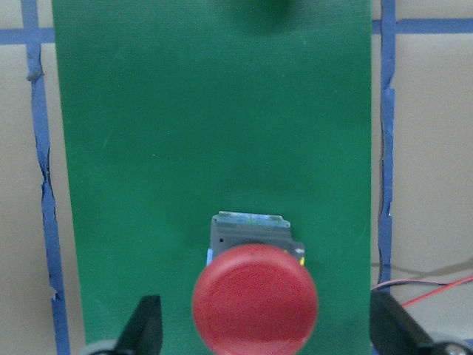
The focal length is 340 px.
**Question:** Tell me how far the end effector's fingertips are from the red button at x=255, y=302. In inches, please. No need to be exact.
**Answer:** approx. 1 in

